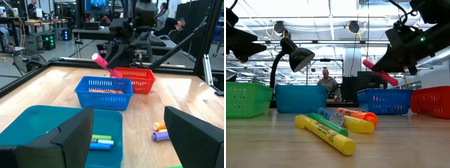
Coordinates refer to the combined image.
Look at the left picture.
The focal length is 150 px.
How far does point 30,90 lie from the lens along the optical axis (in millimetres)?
498

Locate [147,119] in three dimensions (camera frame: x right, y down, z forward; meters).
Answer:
(0.092, 0.091, 0.387)

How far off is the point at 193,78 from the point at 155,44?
0.410 meters

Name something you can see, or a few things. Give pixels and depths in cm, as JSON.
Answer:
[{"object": "teal bin", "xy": [43, 122], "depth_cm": 30.7}]

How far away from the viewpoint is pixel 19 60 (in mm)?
2332

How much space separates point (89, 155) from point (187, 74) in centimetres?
62.3

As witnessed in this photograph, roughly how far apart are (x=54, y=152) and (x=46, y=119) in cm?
28.2

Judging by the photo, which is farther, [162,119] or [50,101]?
[50,101]

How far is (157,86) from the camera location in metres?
0.579

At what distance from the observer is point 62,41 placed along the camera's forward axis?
4888mm

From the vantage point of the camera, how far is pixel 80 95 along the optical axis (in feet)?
1.292

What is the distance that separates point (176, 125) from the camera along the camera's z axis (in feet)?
0.290

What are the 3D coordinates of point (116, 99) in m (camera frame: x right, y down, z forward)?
(0.012, 0.041, 0.396)

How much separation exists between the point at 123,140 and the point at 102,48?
295mm

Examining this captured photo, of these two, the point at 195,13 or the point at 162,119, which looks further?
the point at 195,13

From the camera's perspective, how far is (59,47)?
4.011 metres

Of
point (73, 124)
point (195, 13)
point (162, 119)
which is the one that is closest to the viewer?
point (73, 124)

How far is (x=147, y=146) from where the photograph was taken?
0.990ft
